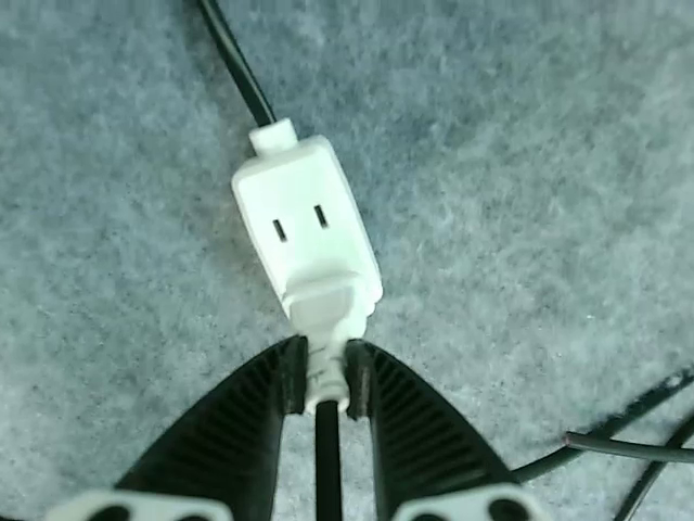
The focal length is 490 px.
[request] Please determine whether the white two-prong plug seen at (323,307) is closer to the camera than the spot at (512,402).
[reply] yep
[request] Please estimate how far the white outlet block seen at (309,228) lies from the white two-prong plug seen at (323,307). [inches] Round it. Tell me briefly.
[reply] They're about 1 inch apart.
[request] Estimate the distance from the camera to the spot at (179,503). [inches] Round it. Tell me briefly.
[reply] The depth is 3 inches.
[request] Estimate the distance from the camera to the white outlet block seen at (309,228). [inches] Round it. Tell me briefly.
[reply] Estimated at 5 inches.
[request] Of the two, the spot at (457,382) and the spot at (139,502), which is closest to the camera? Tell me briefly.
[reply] I'd say the spot at (139,502).
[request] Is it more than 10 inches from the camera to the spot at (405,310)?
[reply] nope
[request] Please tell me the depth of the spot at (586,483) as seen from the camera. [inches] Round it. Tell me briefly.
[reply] About 7 inches from the camera.
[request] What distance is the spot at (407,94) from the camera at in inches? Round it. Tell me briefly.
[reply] About 5 inches.
